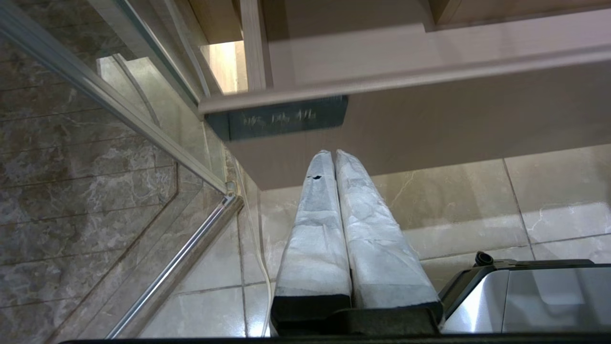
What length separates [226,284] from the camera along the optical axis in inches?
23.19

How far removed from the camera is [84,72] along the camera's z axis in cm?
22.6

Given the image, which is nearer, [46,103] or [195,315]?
[195,315]

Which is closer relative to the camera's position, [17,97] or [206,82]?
[206,82]

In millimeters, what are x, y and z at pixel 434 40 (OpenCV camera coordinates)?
(188, -198, 435)

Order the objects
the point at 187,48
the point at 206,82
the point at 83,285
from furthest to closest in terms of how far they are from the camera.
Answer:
1. the point at 83,285
2. the point at 206,82
3. the point at 187,48

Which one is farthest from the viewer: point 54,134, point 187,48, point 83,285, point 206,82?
point 54,134

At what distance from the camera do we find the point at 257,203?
640 millimetres

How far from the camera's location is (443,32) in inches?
17.24

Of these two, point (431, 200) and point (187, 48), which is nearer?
point (187, 48)

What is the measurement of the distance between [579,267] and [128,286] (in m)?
0.680

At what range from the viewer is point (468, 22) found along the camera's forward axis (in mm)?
439

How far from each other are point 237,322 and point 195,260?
13.9cm

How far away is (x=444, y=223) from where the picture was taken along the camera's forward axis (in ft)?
2.059

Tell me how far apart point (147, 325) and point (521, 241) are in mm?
739

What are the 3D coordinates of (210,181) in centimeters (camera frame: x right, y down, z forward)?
(-15.0, 0.3, 50.8)

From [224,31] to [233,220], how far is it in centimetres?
34.3

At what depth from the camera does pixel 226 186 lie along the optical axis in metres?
0.598

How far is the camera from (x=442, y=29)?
438mm

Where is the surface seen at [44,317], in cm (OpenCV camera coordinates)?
(-46.3, 24.6, 56.0)

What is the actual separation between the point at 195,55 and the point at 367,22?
0.252m

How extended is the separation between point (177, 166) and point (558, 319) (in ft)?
2.117

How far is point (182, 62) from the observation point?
1.447ft
